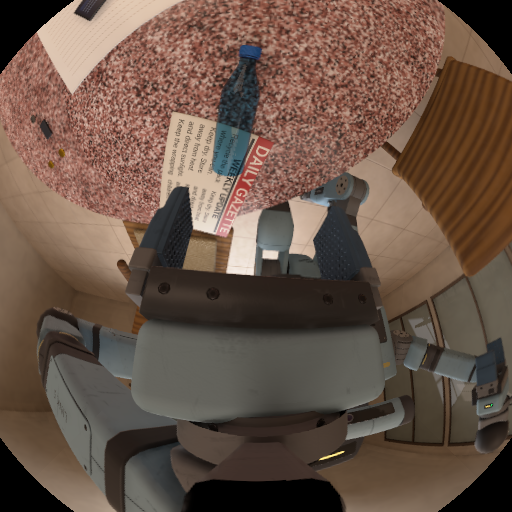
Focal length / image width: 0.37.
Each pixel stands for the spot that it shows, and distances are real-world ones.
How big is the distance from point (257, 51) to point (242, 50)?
0.02 metres

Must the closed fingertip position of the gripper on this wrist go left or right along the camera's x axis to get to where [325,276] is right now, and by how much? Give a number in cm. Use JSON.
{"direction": "right", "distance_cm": 4.5}

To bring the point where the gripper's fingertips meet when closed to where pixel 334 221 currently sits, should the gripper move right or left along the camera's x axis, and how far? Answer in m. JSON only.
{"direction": "right", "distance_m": 0.049}

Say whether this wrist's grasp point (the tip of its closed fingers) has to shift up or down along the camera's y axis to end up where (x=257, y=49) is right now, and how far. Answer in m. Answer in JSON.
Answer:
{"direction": "up", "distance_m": 0.282}

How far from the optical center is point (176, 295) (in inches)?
2.36

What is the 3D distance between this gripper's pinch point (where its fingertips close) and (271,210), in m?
0.58

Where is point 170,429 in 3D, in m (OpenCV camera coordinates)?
(-0.049, 0.099, 0.068)

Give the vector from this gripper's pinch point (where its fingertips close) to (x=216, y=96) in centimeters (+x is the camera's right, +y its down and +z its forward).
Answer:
(-7.5, -26.7, 12.9)

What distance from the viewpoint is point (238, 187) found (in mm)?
435

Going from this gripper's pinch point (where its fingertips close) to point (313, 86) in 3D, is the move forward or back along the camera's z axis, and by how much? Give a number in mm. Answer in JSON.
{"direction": "forward", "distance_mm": 108}

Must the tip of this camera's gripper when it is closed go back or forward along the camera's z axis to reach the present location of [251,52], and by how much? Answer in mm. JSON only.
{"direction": "forward", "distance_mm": 36}

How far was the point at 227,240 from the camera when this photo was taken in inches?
38.96

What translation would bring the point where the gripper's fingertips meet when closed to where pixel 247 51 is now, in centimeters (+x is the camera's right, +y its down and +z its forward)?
(-1.5, -27.7, 3.4)

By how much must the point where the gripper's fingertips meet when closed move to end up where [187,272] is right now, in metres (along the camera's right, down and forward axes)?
(-0.027, 0.034, -0.062)

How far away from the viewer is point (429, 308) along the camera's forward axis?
1976mm

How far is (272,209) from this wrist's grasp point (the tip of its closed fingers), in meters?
0.59

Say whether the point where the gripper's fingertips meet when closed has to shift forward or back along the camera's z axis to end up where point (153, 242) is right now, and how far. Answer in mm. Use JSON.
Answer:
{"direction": "back", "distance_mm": 50}

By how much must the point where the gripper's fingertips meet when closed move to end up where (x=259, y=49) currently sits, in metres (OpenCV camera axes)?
(0.003, -0.285, 0.034)
